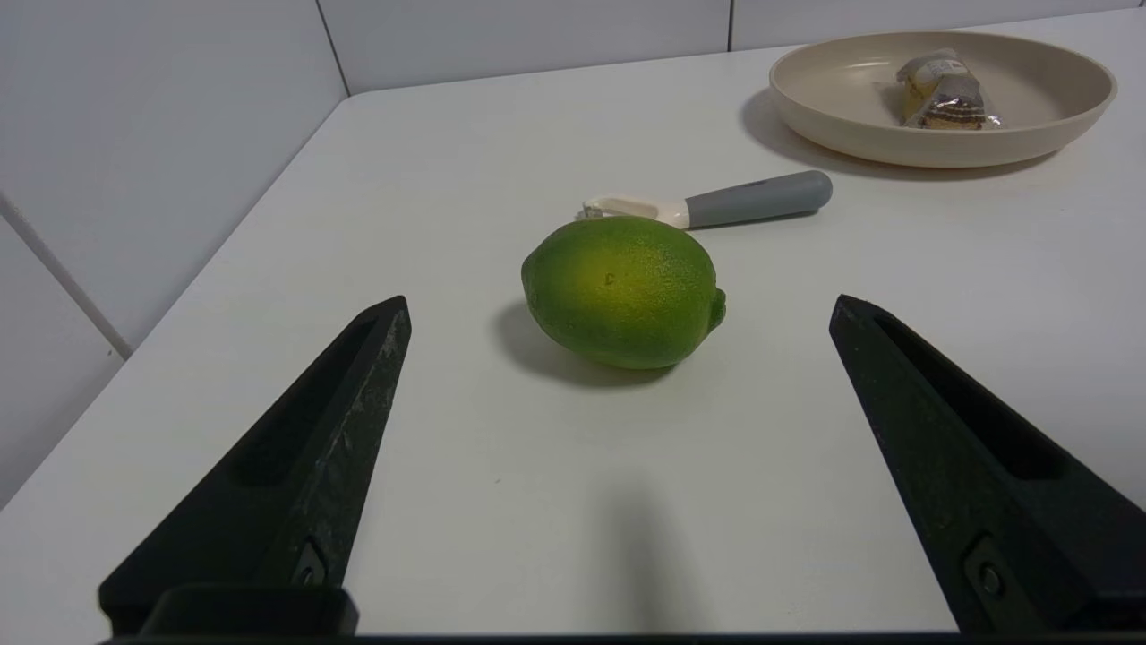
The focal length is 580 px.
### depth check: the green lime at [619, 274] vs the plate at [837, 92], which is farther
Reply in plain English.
Between the green lime at [619, 274] and the plate at [837, 92], the more distant from the lens is the plate.

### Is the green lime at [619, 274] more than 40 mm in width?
yes

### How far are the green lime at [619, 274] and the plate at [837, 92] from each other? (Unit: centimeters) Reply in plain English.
A straight line from the green lime at [619, 274] to the plate at [837, 92] would be 35.8 cm long.

